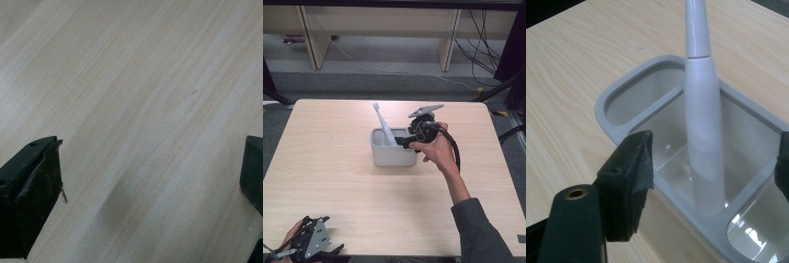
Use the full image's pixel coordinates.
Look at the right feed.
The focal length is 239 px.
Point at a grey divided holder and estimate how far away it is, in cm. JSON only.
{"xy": [626, 93], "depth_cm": 16.9}
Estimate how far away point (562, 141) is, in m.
0.276
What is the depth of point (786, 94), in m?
0.294
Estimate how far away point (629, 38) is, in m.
0.367
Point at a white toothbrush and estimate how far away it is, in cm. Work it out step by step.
Position in the image: (704, 126)
Opposite edges: (685, 109), (720, 106)
Span in pixels = sqrt((720 - 685)^2 + (109 - 106)^2) = 35 px
Real span: about 2.2 cm
Depth = focal length * real span / span in pixels = 239 * 2.2 / 35 = 15.0 cm
